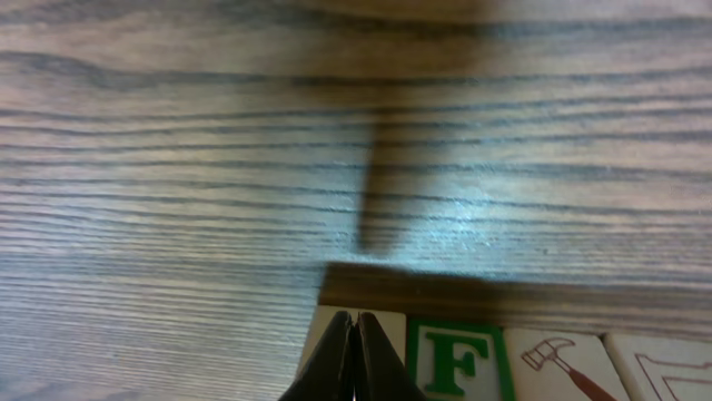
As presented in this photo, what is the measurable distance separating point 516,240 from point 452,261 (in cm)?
1.8

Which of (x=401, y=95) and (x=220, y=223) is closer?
(x=401, y=95)

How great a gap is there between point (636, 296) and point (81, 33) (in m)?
0.159

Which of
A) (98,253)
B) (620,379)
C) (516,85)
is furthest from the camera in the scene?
(98,253)

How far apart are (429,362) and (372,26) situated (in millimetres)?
91

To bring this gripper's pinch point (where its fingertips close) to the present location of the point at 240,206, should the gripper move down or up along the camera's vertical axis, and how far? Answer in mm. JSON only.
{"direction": "up", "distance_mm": 33}

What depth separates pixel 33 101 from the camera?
9.5cm

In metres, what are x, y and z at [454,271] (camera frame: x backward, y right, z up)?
(-0.106, 0.030, -0.021)

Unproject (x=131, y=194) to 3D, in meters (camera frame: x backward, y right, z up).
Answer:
(-0.108, -0.066, 0.001)

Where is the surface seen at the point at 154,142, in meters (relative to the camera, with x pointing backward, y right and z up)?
(-0.096, -0.053, 0.015)

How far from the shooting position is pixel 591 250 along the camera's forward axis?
9.5cm

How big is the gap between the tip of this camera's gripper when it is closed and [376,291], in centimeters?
2.2

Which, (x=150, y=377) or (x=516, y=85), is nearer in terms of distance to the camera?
(x=516, y=85)

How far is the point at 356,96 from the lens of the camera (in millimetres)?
82

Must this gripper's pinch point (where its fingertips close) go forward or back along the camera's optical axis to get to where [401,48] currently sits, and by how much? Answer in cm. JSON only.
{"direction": "back", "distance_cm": 2.0}

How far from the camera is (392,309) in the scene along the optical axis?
0.118 meters

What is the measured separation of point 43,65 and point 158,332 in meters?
0.105

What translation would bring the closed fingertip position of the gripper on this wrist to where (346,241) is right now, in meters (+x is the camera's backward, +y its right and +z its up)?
(-0.011, -0.002, 0.023)

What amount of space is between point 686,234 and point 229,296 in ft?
0.442

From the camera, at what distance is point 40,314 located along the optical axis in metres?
0.152

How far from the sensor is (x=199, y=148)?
9.5cm

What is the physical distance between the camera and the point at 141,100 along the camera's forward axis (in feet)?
0.295

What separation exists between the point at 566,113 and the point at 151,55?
94 mm

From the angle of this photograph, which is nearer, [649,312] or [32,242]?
[649,312]

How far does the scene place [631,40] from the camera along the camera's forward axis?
0.223ft

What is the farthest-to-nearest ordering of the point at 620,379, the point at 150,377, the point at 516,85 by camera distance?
the point at 150,377
the point at 620,379
the point at 516,85

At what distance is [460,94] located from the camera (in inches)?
3.07
